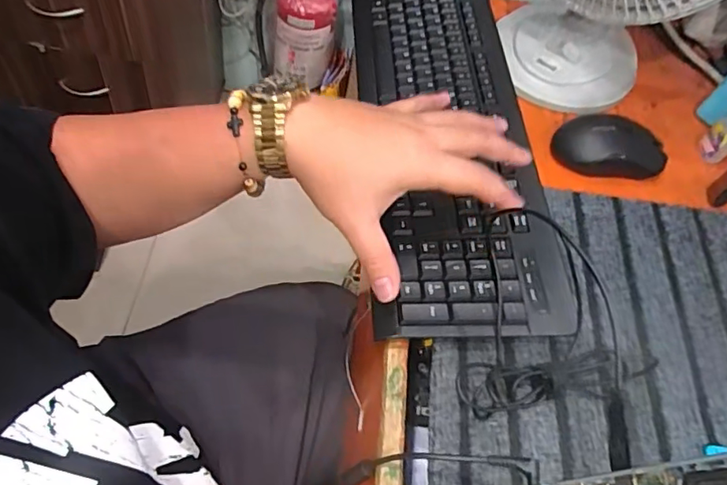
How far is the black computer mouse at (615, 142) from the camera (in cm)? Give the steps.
Edges: (550, 148), (666, 155)
Real size ≈ 10.8 cm
Size in pixels = √((666 − 550)² + (155 − 148)²) = 116 px
Focal length ≈ 540 px
Depth = focal length × real size / size in pixels = 540 × 10.8 / 116 = 50.3 cm
